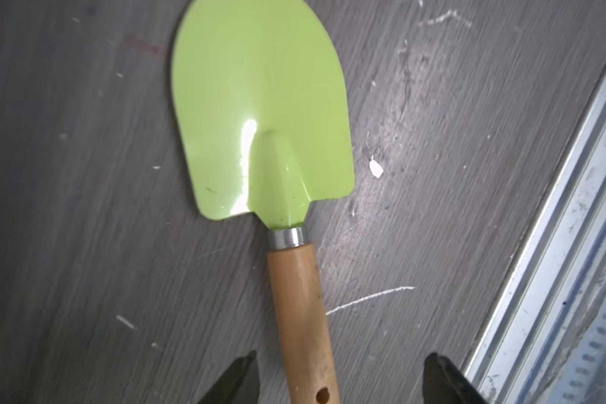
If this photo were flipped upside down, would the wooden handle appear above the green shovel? Yes
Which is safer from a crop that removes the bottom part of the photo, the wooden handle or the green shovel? The green shovel
